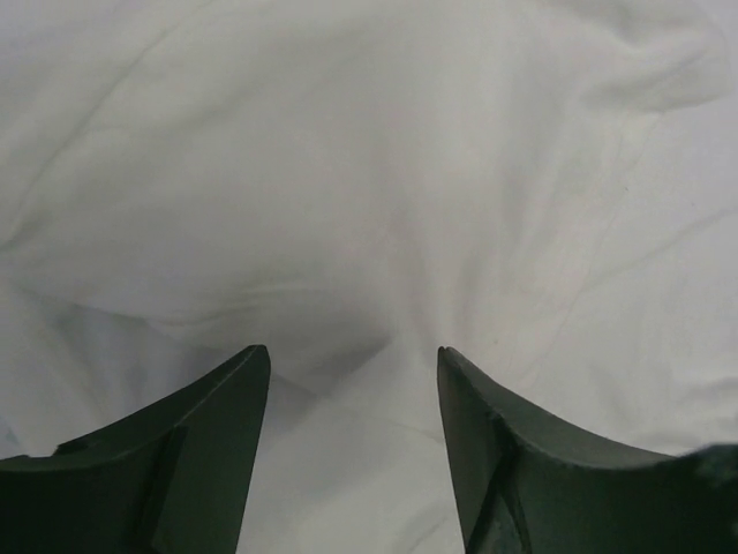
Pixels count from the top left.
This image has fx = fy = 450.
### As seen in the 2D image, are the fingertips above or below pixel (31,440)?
above

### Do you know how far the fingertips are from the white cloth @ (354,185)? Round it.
about 2 inches

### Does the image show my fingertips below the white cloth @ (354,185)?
yes

